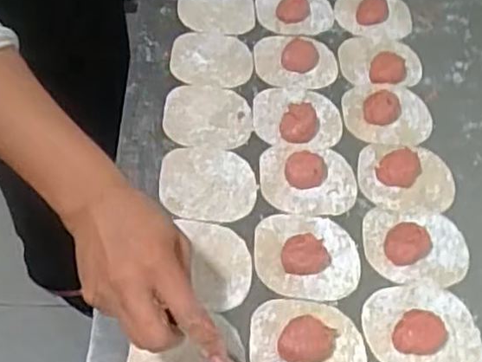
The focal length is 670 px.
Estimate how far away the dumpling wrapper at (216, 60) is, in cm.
71.0
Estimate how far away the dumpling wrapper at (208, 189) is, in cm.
60.8
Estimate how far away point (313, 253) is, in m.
0.543
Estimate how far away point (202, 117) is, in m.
0.657
